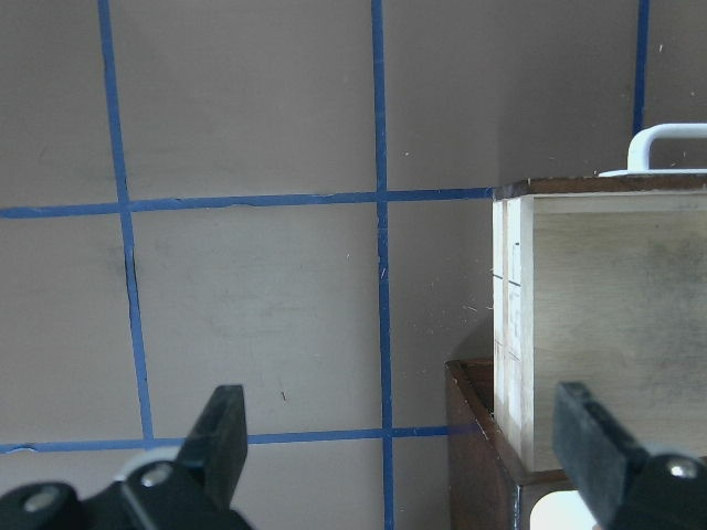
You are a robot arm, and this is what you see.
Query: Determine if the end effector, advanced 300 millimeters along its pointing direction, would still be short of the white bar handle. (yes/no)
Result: no
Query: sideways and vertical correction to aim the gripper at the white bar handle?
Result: right: 165 millimeters and up: 74 millimeters
